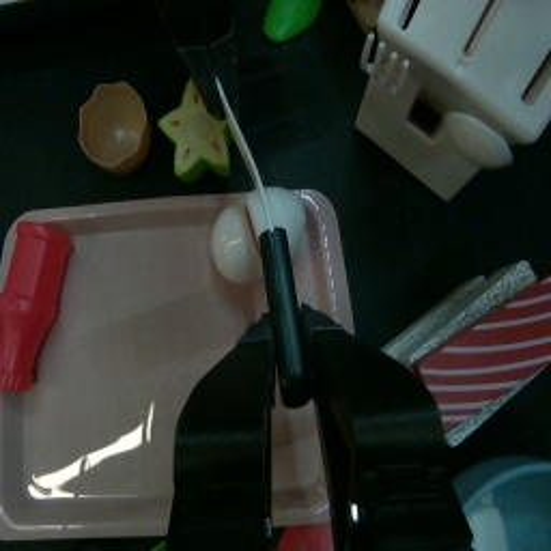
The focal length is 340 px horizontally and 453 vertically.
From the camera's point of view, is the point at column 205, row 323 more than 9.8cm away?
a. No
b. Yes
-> b.
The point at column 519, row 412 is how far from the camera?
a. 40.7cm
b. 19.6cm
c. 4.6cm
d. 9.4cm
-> b.
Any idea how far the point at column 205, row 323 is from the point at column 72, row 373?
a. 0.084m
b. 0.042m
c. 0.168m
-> a.
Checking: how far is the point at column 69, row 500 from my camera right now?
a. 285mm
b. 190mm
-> b.
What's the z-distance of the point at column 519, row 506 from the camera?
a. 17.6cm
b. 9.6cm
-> a.
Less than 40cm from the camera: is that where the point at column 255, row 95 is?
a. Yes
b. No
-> a.
